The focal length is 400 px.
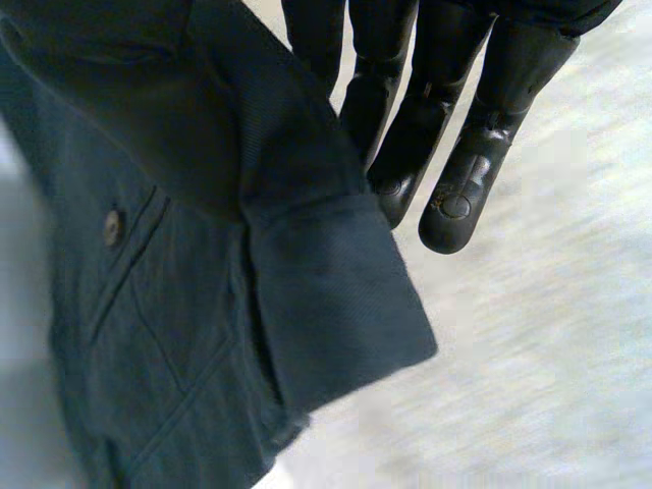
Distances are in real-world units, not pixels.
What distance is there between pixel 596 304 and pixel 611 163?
185 millimetres

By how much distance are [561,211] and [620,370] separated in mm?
206

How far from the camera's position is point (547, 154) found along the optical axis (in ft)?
1.761

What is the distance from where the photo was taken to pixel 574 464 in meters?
0.477

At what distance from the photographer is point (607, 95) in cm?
53.4

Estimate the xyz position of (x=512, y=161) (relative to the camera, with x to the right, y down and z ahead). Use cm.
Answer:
(26.0, -10.9, 54.4)

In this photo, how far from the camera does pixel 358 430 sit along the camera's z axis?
531 mm

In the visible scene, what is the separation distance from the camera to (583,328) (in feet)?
1.630

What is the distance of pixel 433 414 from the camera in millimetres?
516

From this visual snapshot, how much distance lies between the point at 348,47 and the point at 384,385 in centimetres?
49.7

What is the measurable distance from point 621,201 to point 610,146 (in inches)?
2.95

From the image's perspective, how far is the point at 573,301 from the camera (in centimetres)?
50.4

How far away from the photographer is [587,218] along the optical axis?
0.515 meters

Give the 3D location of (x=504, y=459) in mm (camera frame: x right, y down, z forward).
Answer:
(226, 271, 492)

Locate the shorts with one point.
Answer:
(205, 307)
